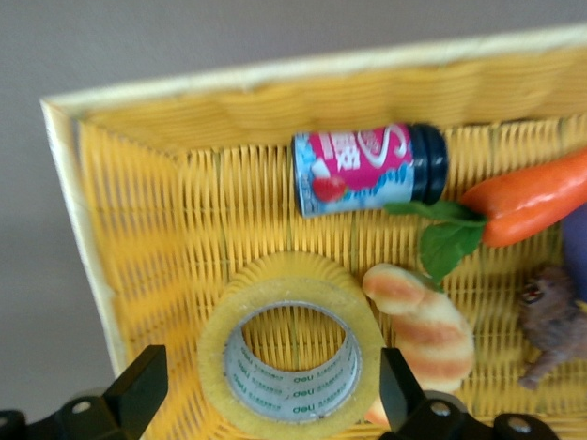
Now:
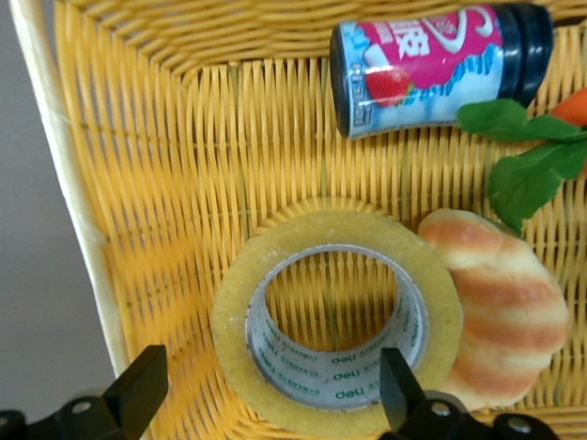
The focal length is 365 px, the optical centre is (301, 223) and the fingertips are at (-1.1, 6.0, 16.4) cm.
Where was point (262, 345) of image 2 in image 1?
[236, 371]
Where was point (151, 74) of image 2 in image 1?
[151, 161]
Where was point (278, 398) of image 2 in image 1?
[247, 413]
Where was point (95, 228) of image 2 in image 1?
[107, 286]
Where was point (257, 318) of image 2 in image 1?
[233, 350]
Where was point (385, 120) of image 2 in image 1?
[329, 210]
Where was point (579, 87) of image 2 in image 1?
[489, 172]
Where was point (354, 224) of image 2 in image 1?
[304, 287]
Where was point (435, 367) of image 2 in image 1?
[366, 391]
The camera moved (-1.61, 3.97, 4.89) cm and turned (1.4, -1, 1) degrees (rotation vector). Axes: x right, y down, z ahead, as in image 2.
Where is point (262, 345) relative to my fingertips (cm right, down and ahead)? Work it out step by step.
Same point in image 1: (236, 371)
Lens distortion: small
Corrected for the turn = (236, 371) rotated by (-1.4, 1, -1) degrees = (245, 382)
Shift in y = 382 − 345 = 37 px
Pixels from centre = 382 − 223 = 159 px
Depth = (focal length × move down − pixels from centre × move ahead) ÷ shift = (365 × 3.97 − 159 × 4.89) ÷ 37 = (1449.05 − 777.51) ÷ 37 = 671.54 ÷ 37 = 18.1 cm
Right of the camera = (x − centre x) × depth ÷ focal length = (262 − 301) × 18.1 ÷ 365 = -1.9 cm
Down from the camera = (y − centre y) × depth ÷ focal length = (345 − 223) × 18.1 ÷ 365 = 6.0 cm
Offset = (right, down, depth) − fingertips = (-1.9, 6.0, 18.1) − (-1.1, 6.0, 16.4) = (-0.8, 0.0, 1.7) cm
Between the fingers? no
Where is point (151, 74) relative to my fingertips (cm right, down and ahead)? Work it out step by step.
Same point in image 1: (151, 161)
Lens distortion: small
Corrected for the turn = (151, 161) rotated by (-1.4, 1, -1) degrees = (158, 173)
Shift in y = 173 − 74 = 99 px
Pixels from centre = 173 − 223 = -50 px
Depth = (focal length × move down − pixels from centre × move ahead) ÷ shift = (365 × 3.97 − (-50) × 4.89) ÷ 99 = (1449.05 − (-244.5)) ÷ 99 = 1693.55 ÷ 99 = 17.1 cm
Right of the camera = (x − centre x) × depth ÷ focal length = (151 − 301) × 17.1 ÷ 365 = -7.0 cm
Down from the camera = (y − centre y) × depth ÷ focal length = (74 − 223) × 17.1 ÷ 365 = -7.0 cm
Offset = (right, down, depth) − fingertips = (-7.0, -7.0, 17.1) − (-1.1, 6.0, 16.4) = (-5.9, -13.0, 0.7) cm
Between the fingers? no
